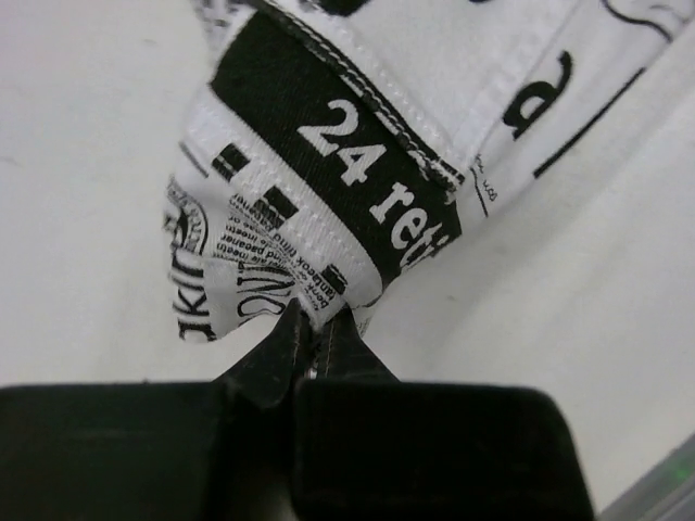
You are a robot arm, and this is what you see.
<question>Please report the distance between the lens and the spot at 415,223. (in mm) Leave out the unit.</question>
<answer>116</answer>
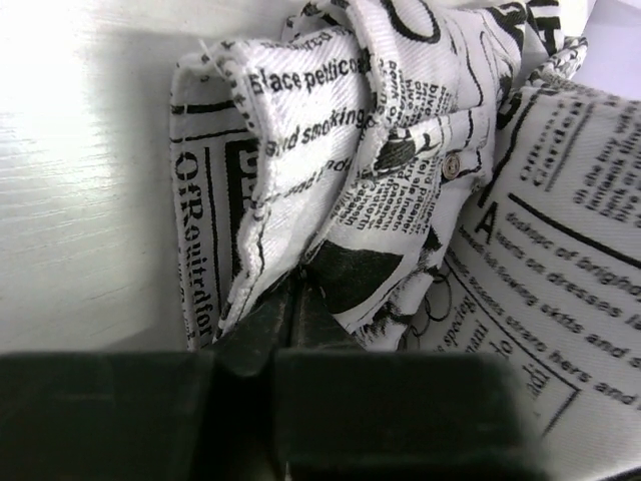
<question>Please report the distance between the lens and the spot at 331,51. (in mm) Leave out the unit.</question>
<answer>83</answer>
